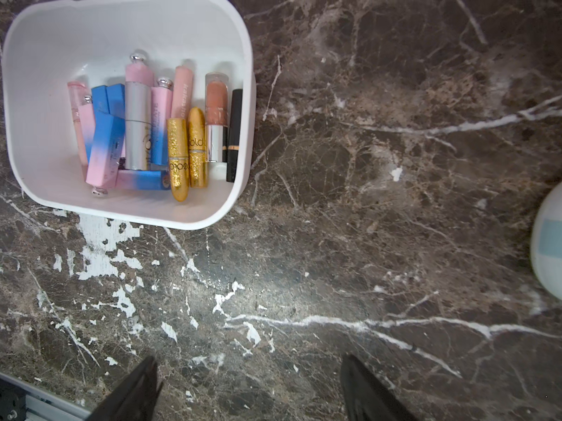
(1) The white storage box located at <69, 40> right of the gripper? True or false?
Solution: False
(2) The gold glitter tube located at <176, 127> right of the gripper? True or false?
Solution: False
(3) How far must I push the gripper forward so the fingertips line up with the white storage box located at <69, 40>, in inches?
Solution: 8.1in from the fingertips.
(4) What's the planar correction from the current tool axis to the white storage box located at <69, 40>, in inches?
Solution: It's 6.8in to the left and 4.9in up in the gripper's frame.
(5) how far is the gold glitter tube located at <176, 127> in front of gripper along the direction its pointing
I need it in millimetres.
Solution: Looks like 169mm.
